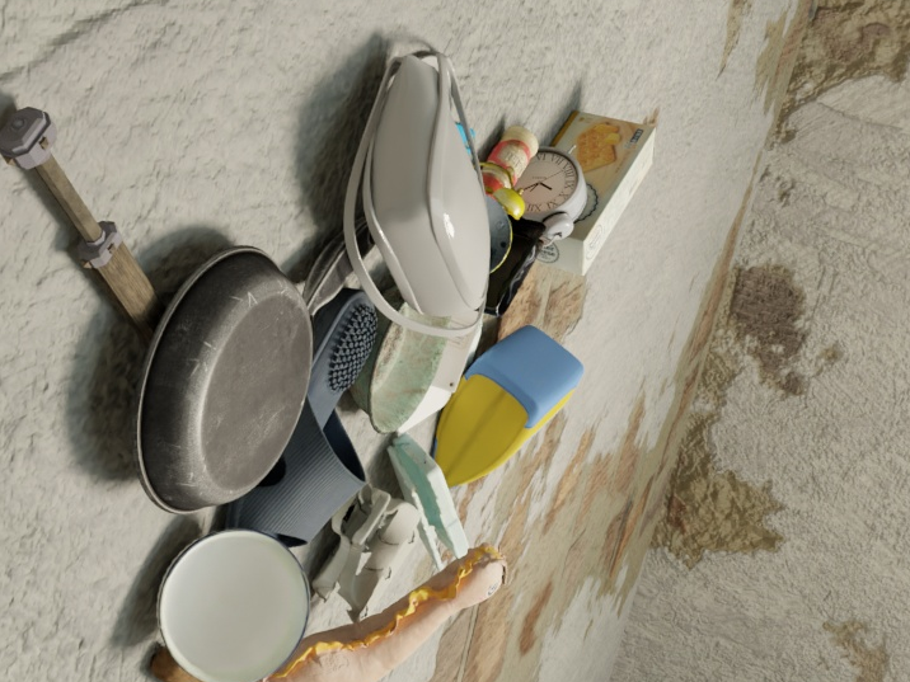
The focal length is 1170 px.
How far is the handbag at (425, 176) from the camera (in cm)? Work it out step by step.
Edge pixels: (422, 50), (422, 332)
True size ≈ 23.4 cm
Apparent size = 332 - 50 = 282 px
Distance from the camera = focal length * true size / apparent size = 1170 * 23.4 / 282 = 97.1 cm
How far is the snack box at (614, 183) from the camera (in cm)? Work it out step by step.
Edge pixels: (609, 117), (580, 275)
True size ≈ 18.4 cm
Apparent size = sqrt((609 - 580)^2 + (275 - 117)^2) = 161 px
Distance from the camera = focal length * true size / apparent size = 1170 * 18.4 / 161 = 133.7 cm
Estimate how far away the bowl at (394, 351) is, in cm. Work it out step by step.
Edge pixels: (416, 313), (377, 432)
True size ≈ 11.7 cm
Apparent size = sqrt((416 - 377)^2 + (432 - 313)^2) = 125 px
Distance from the camera = focal length * true size / apparent size = 1170 * 11.7 / 125 = 109.5 cm
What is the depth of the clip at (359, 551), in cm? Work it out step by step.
Edge pixels: (388, 493), (314, 608)
True size ≈ 13.6 cm
Apparent size = sqrt((388 - 314)^2 + (608 - 493)^2) = 137 px
Distance from the camera = focal length * true size / apparent size = 1170 * 13.6 / 137 = 116.1 cm
